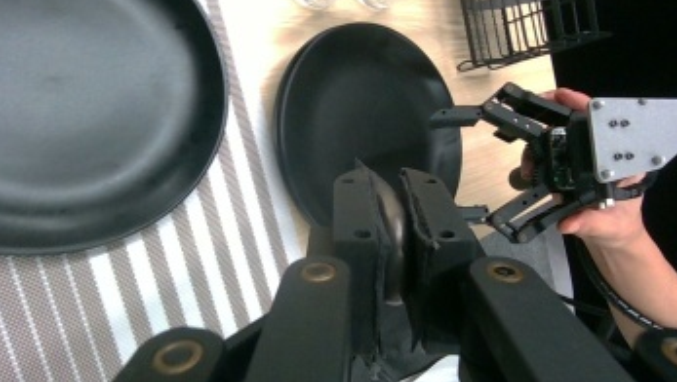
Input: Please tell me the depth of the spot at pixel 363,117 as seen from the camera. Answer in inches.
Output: 15.6 inches
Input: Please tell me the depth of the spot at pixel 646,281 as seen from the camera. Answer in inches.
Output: 14.8 inches
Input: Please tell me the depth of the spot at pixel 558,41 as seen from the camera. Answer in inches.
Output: 17.4 inches
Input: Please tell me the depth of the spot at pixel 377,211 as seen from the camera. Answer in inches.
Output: 3.8 inches
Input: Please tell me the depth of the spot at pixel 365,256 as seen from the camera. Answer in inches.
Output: 3.2 inches
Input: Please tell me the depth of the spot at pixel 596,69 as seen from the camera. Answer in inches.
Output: 35.5 inches
